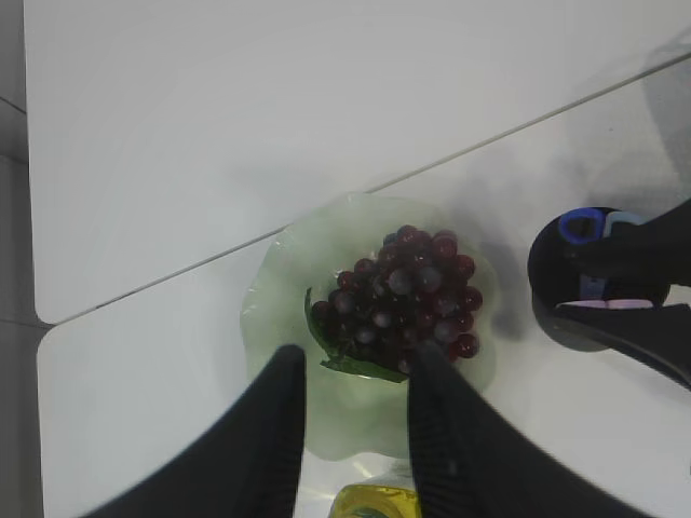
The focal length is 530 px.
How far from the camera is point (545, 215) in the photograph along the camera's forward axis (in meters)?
0.466

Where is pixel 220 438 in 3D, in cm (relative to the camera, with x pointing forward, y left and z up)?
(8.0, 1.9, -3.0)

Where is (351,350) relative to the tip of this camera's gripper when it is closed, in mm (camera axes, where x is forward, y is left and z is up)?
(324, -2, -60)

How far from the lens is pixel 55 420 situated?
565 millimetres

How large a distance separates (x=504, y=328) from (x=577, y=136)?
18.6cm

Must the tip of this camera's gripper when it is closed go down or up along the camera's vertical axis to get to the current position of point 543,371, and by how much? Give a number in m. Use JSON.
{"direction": "down", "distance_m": 0.073}

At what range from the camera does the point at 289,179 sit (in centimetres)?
56.5

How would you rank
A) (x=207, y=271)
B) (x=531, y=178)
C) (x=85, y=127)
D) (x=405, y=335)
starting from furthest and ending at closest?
(x=85, y=127) > (x=207, y=271) > (x=531, y=178) > (x=405, y=335)

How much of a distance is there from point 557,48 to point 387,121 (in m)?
0.175

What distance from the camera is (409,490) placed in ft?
1.155

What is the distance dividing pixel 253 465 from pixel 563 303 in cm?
29.4

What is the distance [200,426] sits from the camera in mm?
508

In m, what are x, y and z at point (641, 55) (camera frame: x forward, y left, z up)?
(0.484, -0.267, 0.167)

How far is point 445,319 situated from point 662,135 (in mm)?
257

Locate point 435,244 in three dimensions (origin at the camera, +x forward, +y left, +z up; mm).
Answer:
(380, -64, -3)

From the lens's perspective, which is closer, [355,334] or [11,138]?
[355,334]

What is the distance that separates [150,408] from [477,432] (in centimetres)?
51.7

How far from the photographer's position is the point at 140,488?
68 millimetres

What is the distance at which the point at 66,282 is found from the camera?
2.039 feet

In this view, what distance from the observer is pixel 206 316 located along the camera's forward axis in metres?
0.544

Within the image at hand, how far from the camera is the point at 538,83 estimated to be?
508 millimetres

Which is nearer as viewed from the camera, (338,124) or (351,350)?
(351,350)

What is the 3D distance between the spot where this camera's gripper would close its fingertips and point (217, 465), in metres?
0.051

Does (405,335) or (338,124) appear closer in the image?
(405,335)

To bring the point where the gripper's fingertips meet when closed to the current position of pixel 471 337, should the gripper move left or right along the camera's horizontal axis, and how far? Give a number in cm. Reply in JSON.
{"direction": "right", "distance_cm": 9.2}

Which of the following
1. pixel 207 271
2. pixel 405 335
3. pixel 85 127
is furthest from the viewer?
pixel 85 127

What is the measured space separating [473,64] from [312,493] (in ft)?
1.413
